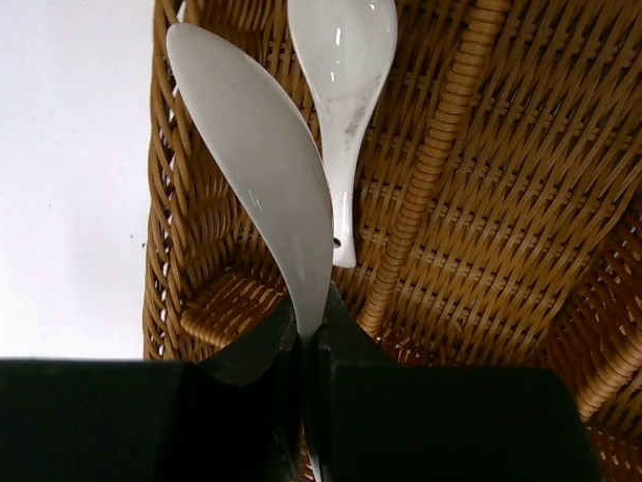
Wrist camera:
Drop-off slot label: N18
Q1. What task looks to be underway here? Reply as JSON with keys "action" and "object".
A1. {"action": "picking up or placing", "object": "white spoon"}

Q2. Between the wicker tray located at (x=490, y=254) and the spot at (x=324, y=263), what's the distance? Roughly is fine.
A2. They're about 116 mm apart.

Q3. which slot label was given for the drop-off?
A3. N18

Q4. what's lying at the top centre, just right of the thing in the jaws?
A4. a small ceramic spoon

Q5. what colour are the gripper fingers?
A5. black

Q6. Work out how far the spot at (x=116, y=102) is from the camera's viewpoint. Roughly is fine.
A6. Approximately 234 mm.

Q7. camera distance: the wicker tray located at (x=490, y=254) less than the held spoon located at (x=265, y=169)? (Y/N)
A7. N

